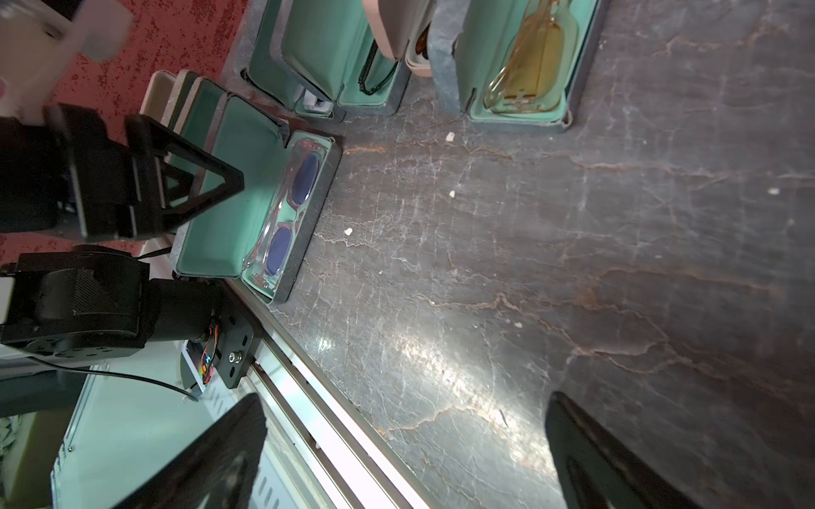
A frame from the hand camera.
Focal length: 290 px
What is the projected distance from the fingertips to the case at pixel (465, 30) along the approach direction? Use a full sentence.

The remaining forward travel before the fingers are even with the case at pixel (465, 30) is 0.112 m.

Which direction, left or right, aligns the end effector with the case at pixel (465, 30)? Use a full sentence.

Measured against the claw, the case at pixel (465, 30) lies right.

